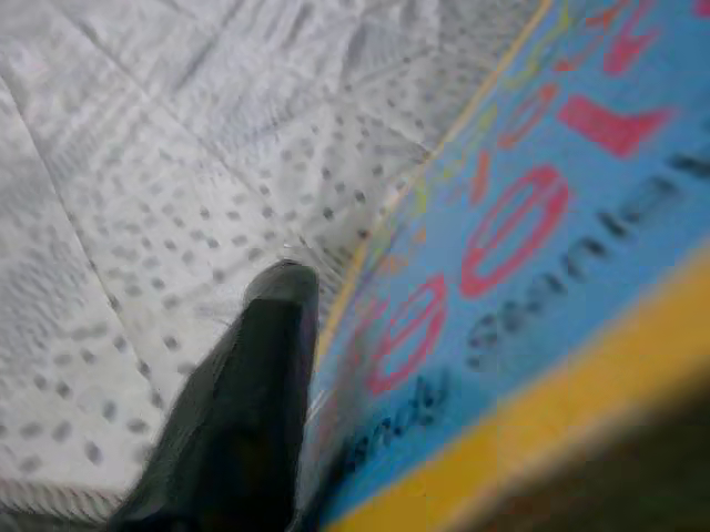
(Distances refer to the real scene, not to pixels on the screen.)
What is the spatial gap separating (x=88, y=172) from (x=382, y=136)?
21.8 cm

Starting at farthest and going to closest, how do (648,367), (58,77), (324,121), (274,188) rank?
(58,77) > (324,121) > (274,188) > (648,367)

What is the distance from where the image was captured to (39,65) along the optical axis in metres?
0.481

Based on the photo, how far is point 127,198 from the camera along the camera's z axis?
0.299 m

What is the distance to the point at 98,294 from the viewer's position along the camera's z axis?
24.7cm

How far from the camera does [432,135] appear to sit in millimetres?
292

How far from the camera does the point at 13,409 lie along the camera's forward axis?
0.687ft

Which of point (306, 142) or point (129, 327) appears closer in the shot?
point (129, 327)

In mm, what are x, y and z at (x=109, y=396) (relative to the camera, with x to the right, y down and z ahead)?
(-114, 63, 205)

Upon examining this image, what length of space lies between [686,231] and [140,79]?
0.468 metres

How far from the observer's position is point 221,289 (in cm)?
23.5

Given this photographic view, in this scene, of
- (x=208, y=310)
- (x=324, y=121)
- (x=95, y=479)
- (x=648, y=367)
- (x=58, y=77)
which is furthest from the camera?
(x=58, y=77)

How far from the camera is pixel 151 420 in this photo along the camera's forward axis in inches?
7.63

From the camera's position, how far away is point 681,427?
4.5 centimetres

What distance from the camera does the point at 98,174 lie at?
324mm

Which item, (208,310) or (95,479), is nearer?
(95,479)

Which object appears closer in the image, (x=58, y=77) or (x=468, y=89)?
(x=468, y=89)

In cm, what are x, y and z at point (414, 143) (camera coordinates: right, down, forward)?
(3.8, -7.6, 29.0)

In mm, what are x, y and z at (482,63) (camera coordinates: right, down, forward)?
(97, -152, 344)

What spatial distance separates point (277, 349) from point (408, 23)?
0.412 meters

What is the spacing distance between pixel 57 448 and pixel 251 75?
0.310 meters

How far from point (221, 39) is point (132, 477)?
409 mm

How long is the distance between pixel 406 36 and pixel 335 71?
0.253 feet
